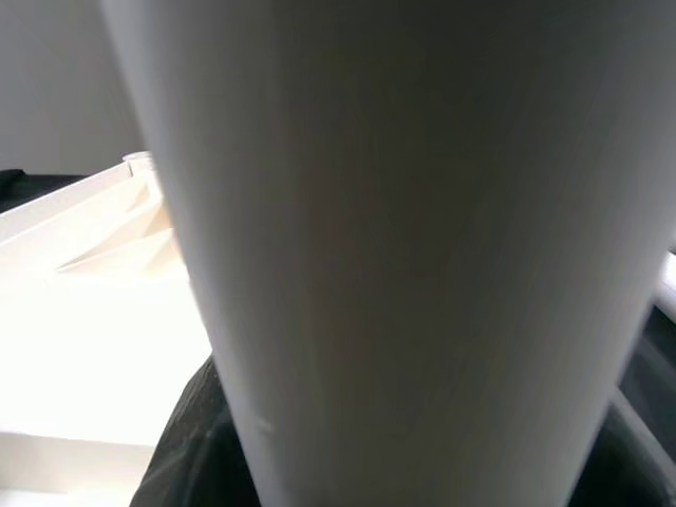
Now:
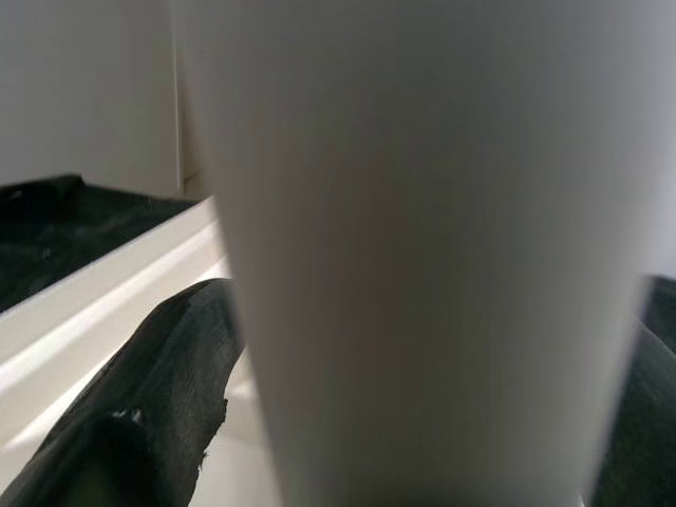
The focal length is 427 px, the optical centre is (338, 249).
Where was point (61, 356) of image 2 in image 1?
out of view
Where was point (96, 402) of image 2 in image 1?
on the gripper
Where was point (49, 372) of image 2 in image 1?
out of view
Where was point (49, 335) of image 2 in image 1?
out of view
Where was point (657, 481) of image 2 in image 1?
out of view
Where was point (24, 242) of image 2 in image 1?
out of view
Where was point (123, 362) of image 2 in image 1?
on the gripper
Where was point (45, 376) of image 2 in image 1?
out of view
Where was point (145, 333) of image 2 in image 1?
on the gripper
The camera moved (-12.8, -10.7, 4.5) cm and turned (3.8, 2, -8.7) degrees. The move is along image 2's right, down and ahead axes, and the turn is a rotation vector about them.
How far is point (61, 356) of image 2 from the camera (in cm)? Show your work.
Same point in image 1: out of view, so can't triangulate
Depth by eye ≈ 24.3 cm
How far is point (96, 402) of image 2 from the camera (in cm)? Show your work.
Same point in image 1: it moves with the camera, so can't triangulate
Depth by eye ≈ 5.6 cm
